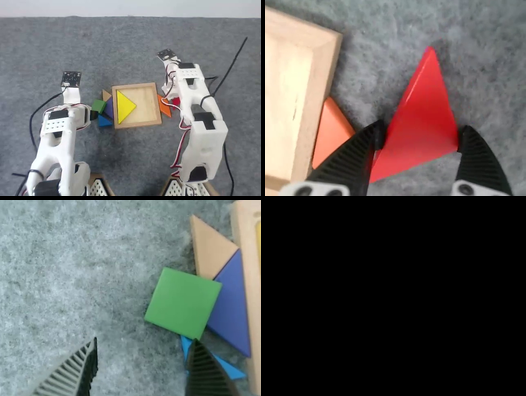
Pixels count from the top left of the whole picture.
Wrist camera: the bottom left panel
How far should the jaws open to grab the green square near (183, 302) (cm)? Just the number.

3.4

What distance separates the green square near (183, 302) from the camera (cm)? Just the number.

12.6

